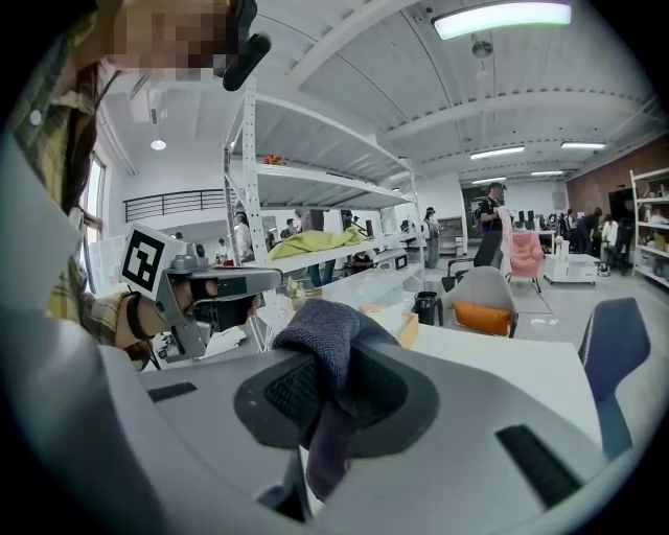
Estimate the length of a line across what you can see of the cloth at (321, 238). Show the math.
True span: about 53.1 cm
Endpoints: (273, 248), (359, 232)
Span in pixels = sqrt((359 - 273)^2 + (248 - 232)^2) = 87 px
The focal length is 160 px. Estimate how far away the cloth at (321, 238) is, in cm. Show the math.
Distance = focal length * true span / span in pixels = 160 * 53.1 / 87 = 97.7 cm
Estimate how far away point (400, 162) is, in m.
1.589
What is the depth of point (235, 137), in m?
0.761
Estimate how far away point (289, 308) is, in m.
0.826
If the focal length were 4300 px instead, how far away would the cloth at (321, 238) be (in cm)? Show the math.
Distance = focal length * true span / span in pixels = 4300 * 53.1 / 87 = 2624.5 cm
